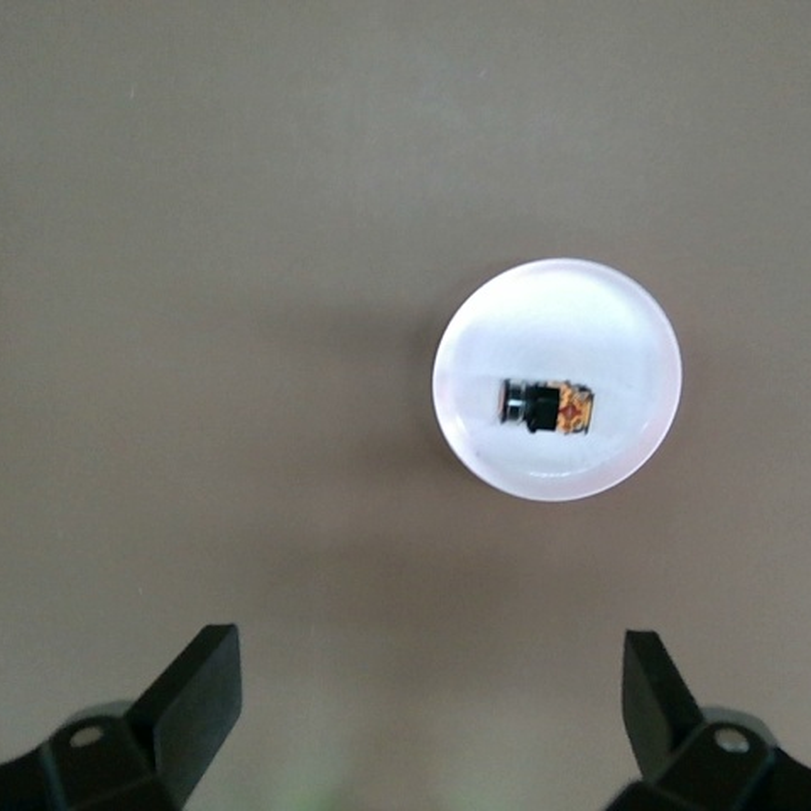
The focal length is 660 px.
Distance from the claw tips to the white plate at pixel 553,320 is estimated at 347 mm.
